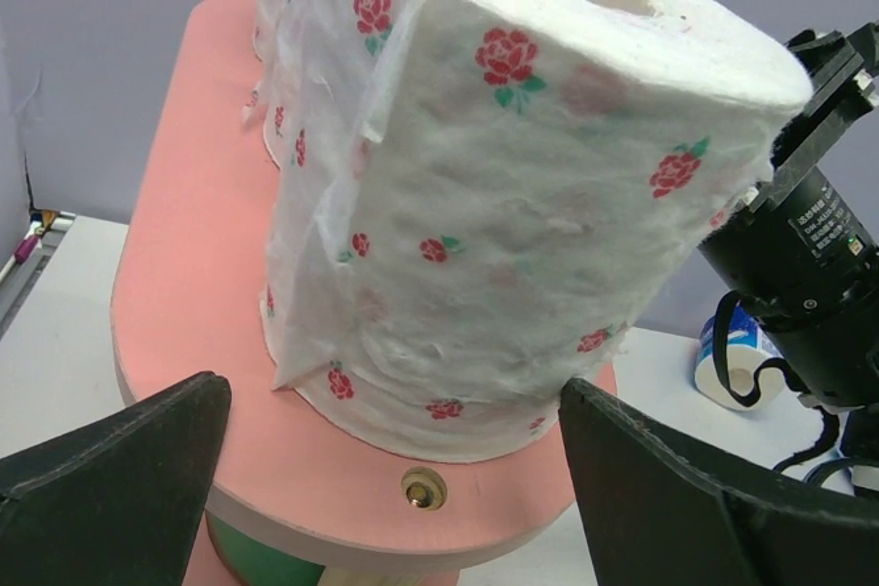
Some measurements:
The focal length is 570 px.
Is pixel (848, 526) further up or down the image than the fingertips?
down
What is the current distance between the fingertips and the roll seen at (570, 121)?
about 8.4 cm
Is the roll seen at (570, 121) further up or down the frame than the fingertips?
up
